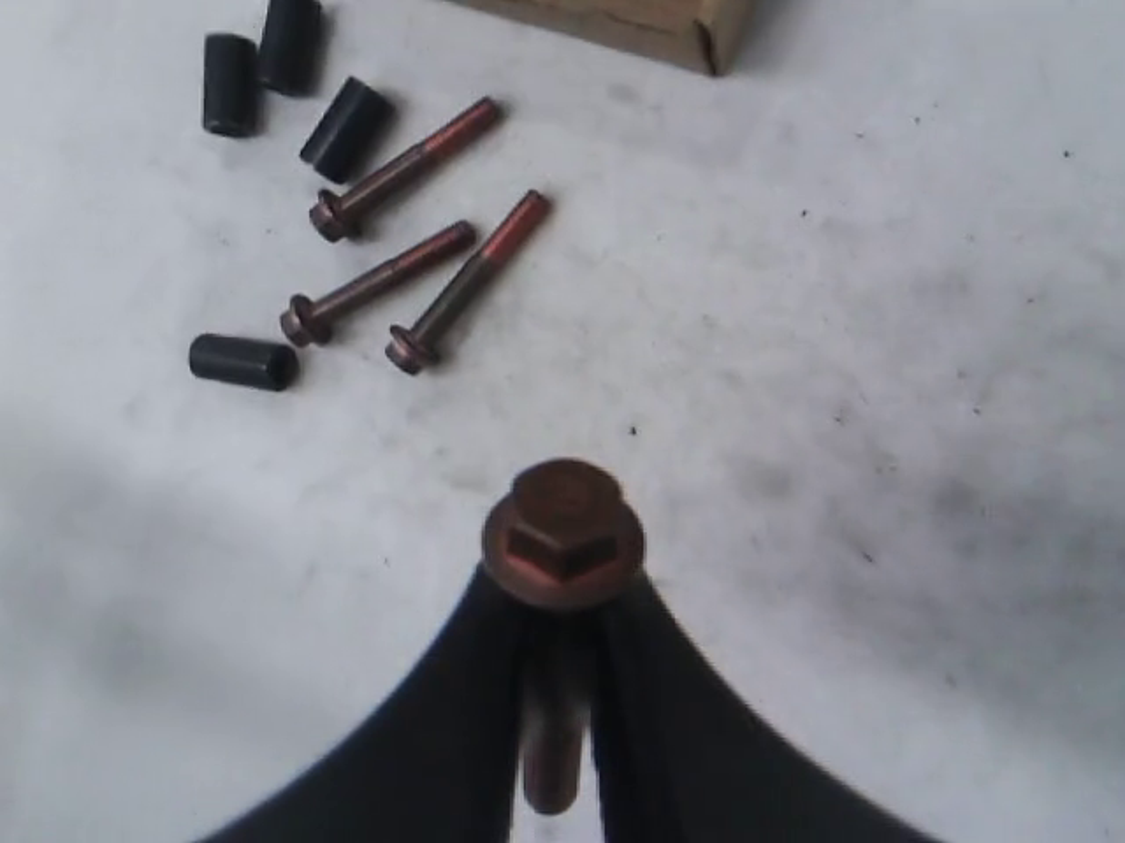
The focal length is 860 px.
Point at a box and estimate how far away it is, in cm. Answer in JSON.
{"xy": [689, 34], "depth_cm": 23.2}
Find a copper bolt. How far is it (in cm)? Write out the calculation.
Location: (338, 215)
Edges: (316, 225), (497, 122)
Size in the image = sqrt((497 - 316)^2 + (225 - 122)^2) = 208 px
True size ≈ 7.0 cm
Depth = focal length * true size / size in the image = 860 * 7.0 / 208 = 28.9 cm
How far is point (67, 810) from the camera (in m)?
0.342
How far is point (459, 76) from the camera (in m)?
0.293
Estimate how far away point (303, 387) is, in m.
0.312
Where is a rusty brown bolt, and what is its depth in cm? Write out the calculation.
Location: (565, 536)
Edges: (522, 601), (612, 477)
Size in the image = sqrt((612 - 522)^2 + (601 - 477)^2) = 153 px
True size ≈ 1.8 cm
Depth = focal length * true size / size in the image = 860 * 1.8 / 153 = 10.1 cm
